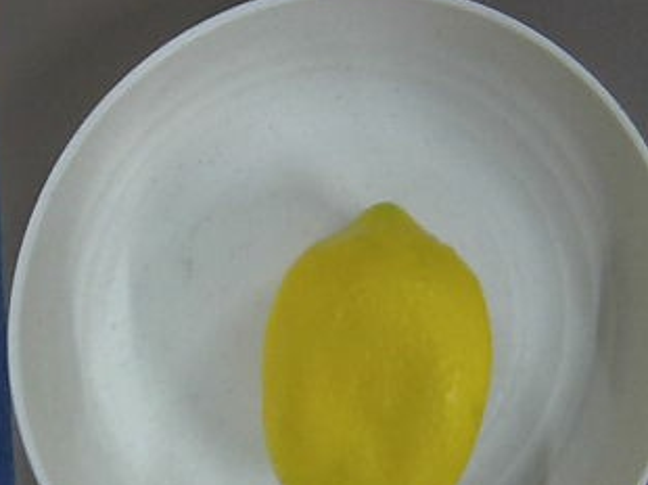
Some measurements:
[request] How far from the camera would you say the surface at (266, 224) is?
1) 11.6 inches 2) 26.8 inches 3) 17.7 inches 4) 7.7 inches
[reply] 1
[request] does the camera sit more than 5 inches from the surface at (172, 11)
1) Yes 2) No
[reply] 1
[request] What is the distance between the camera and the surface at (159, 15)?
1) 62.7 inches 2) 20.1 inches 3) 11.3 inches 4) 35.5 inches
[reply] 3
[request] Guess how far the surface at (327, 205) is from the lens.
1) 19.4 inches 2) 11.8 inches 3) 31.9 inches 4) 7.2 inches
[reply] 2
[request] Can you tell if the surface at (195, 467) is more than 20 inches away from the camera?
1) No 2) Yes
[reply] 1
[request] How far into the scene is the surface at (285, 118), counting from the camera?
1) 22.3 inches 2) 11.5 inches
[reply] 2
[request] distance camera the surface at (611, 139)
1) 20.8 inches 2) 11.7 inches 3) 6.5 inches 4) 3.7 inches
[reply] 2
